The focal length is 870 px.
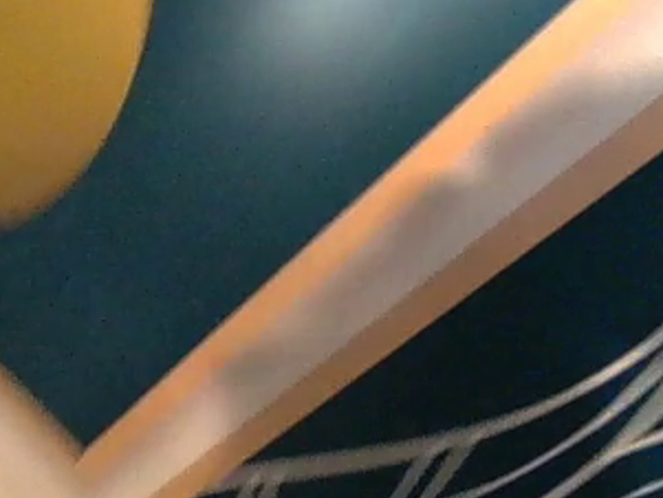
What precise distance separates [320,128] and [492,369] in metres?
0.09

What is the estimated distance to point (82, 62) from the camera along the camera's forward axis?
26.4 cm

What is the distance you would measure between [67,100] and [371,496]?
6.49 inches

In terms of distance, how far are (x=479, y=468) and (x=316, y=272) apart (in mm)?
81

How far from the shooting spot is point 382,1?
22.9cm

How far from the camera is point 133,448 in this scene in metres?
0.32

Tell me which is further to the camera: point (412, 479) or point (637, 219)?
point (412, 479)

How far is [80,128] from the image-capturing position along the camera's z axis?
27.4 centimetres

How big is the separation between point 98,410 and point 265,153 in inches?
5.13

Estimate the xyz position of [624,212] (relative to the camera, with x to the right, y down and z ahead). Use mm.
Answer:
(74, -9, 231)

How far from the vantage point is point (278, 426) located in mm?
296

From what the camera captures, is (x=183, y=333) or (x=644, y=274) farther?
(x=183, y=333)

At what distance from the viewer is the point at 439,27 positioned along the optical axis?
228 mm

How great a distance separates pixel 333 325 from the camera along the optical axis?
0.27 meters

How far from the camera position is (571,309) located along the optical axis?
9.69 inches

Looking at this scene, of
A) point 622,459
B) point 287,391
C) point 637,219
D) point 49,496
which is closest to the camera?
point 637,219

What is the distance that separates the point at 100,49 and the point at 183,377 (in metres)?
0.11

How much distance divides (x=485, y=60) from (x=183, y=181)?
0.10 metres

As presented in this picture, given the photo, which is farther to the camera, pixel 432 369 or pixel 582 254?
pixel 432 369

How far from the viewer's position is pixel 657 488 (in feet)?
0.85

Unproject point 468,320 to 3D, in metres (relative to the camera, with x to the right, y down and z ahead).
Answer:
(0.039, 0.021, 0.258)

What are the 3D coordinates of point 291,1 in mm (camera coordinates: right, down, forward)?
(-11, -65, 237)

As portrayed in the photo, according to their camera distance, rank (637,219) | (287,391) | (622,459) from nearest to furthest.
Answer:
(637,219)
(622,459)
(287,391)
